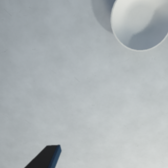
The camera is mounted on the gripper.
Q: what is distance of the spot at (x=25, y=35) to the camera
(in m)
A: It's about 0.390m away.
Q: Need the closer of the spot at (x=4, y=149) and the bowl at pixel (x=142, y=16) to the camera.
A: That's the bowl at pixel (x=142, y=16).
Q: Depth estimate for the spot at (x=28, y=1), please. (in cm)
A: The spot at (x=28, y=1) sits about 35.8cm away.
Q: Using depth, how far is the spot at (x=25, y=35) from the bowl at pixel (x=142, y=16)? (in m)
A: About 0.274m.
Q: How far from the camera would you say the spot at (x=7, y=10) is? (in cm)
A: 37.5cm from the camera.
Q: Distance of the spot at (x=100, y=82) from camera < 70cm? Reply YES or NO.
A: YES
